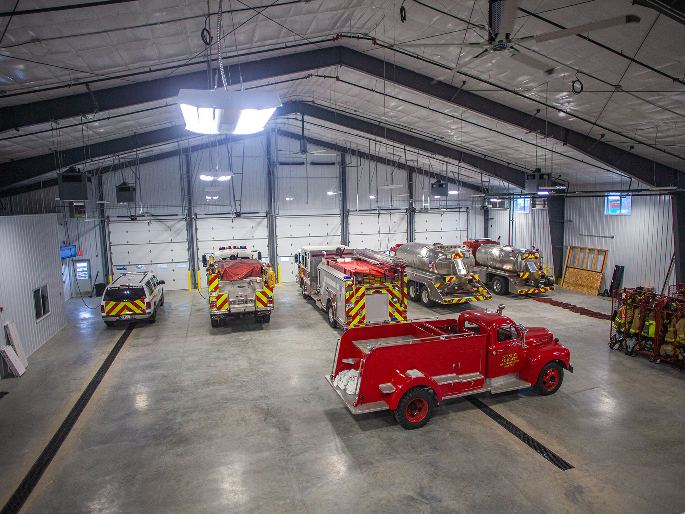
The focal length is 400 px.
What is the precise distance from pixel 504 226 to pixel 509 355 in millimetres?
19002

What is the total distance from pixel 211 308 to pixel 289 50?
26.6 ft

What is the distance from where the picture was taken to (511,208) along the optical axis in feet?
76.9

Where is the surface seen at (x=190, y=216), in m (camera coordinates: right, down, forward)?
(-7.79, -2.07, 20.86)

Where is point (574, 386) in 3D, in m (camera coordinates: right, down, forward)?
(4.99, 2.78, 8.60)

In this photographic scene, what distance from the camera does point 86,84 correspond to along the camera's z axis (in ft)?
29.6

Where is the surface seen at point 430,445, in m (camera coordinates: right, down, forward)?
(1.42, 3.05, 6.51)

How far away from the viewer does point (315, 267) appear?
53.0 ft

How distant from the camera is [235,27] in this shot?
28.0ft

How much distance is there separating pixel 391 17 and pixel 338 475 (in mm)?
9429

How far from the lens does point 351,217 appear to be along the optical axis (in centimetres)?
2356

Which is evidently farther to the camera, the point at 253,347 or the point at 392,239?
the point at 392,239

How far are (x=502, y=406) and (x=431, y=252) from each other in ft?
29.5

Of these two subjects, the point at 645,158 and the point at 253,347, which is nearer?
the point at 253,347

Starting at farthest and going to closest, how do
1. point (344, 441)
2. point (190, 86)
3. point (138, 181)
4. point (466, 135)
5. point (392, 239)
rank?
point (392, 239) → point (138, 181) → point (466, 135) → point (190, 86) → point (344, 441)

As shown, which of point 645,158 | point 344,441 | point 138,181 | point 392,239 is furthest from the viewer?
point 392,239

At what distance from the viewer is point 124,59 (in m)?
8.44

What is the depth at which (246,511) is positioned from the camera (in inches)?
203

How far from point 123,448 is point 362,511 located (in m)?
4.14

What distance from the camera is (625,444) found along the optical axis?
640cm

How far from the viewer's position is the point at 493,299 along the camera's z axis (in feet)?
58.0

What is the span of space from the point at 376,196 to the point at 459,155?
18.7 feet

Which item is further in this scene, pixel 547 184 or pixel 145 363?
pixel 547 184
